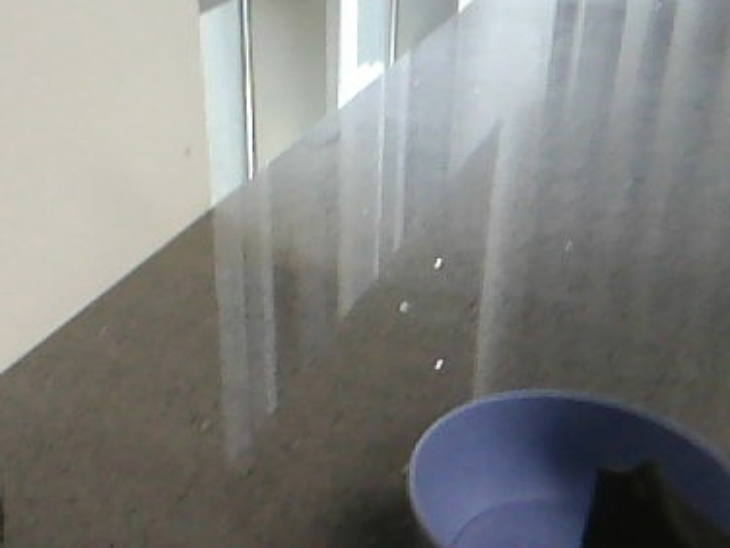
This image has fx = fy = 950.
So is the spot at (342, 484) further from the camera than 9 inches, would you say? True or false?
True.
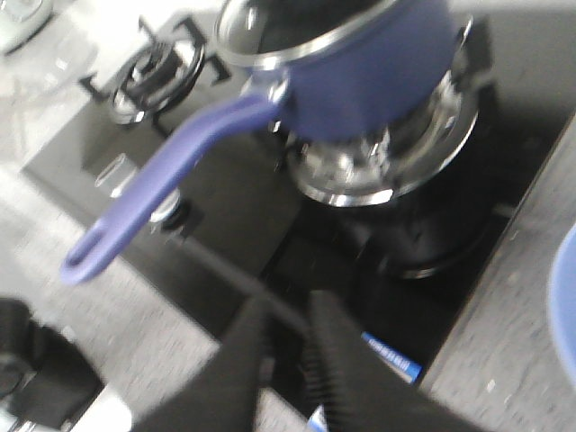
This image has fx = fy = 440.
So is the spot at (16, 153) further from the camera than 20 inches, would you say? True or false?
True.
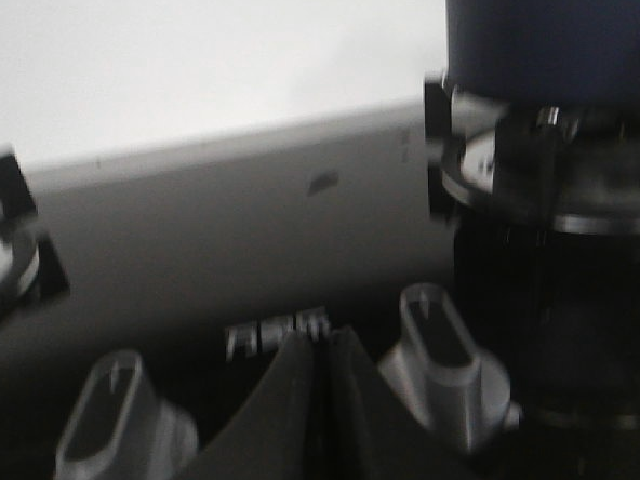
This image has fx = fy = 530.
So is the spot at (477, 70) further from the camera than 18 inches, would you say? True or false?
False.
